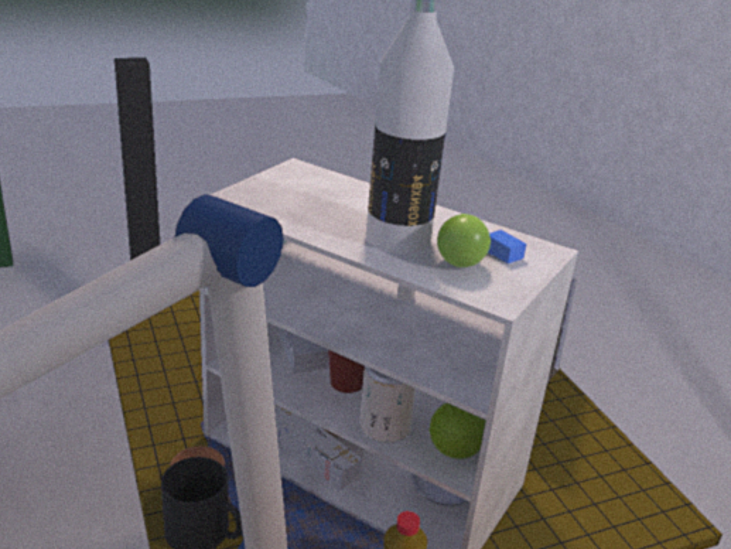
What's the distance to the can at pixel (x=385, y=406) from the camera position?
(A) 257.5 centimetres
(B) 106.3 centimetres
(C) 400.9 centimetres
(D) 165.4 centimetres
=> (B)
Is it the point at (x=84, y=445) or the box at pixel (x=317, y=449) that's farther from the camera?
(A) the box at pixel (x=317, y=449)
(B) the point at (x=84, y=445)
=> (B)
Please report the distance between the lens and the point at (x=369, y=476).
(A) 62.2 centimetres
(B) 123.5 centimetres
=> (B)
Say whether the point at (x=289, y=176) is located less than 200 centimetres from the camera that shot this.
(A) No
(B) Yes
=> (B)
